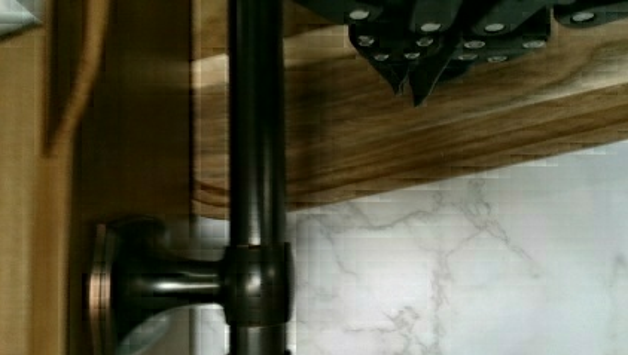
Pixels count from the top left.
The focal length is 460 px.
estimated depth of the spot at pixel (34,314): 5.6 inches
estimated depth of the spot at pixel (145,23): 7.8 inches
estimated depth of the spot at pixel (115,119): 6.9 inches
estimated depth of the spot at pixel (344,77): 9.4 inches
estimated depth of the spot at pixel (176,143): 8.9 inches
